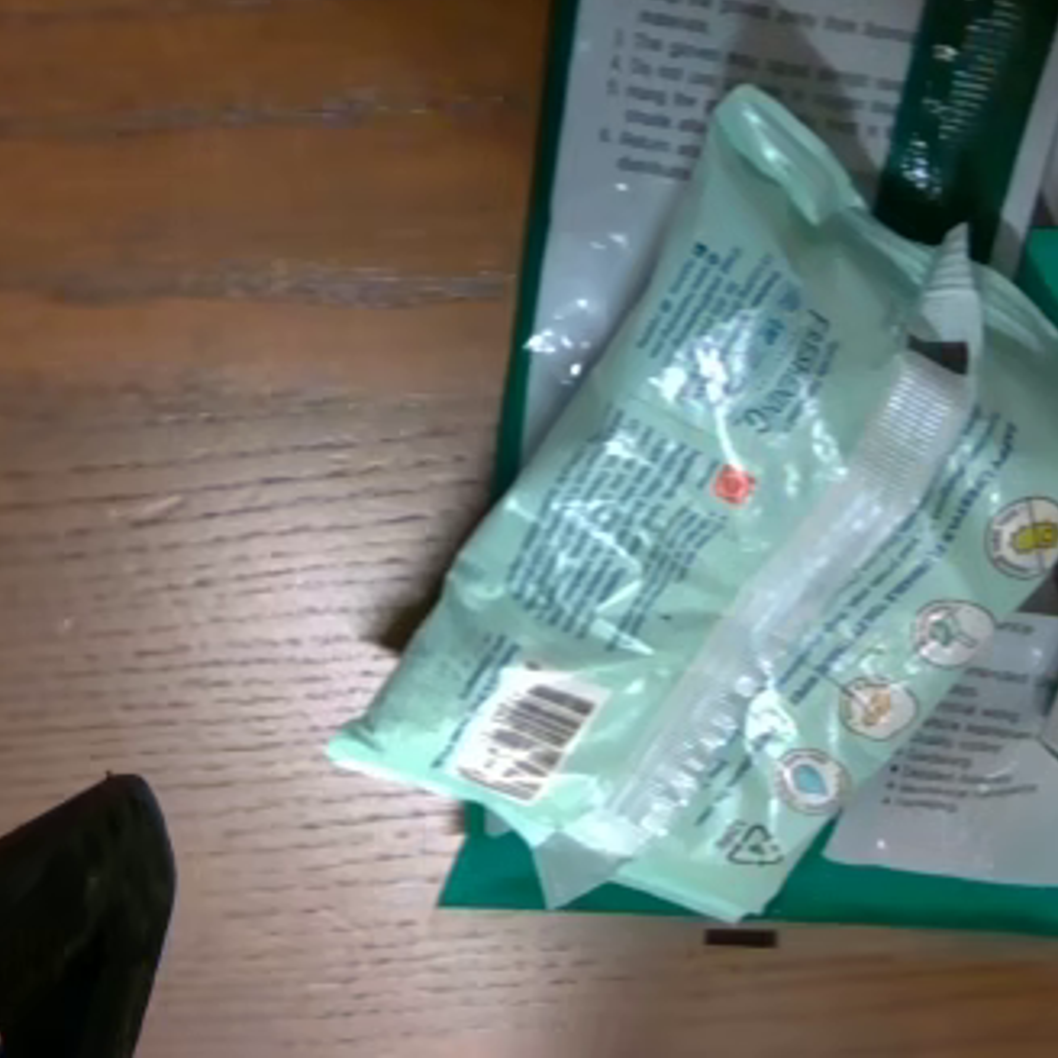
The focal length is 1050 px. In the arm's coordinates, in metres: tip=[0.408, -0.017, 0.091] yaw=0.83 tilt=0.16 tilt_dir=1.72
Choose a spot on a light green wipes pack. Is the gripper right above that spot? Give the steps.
Light green wipes pack: pixel (837, 443)
Where the gripper would land: (631, 561)
Offset right in the image ~ 0.029 m
Offset up in the image ~ 0.020 m
Image right, in the arm's axes = (cos(yaw), sin(yaw)) = (cos(0.83), sin(0.83)) = (0.675, 0.738)
Image up, in the arm's axes = (-sin(yaw), cos(yaw)) = (-0.738, 0.675)
Move = offset right * image right + offset up * image up = 0.029 * (0.675, 0.738) + 0.020 * (-0.738, 0.675) = (0.005, 0.035) m
Target = tip + move = (0.408, -0.017) + (0.005, 0.035) = (0.413, 0.018) m
Length of the move = sqrt(0.005**2 + 0.035**2) = 0.035 m
Lined up (within 0.02 m)? 0.035 >= 0.02, so no
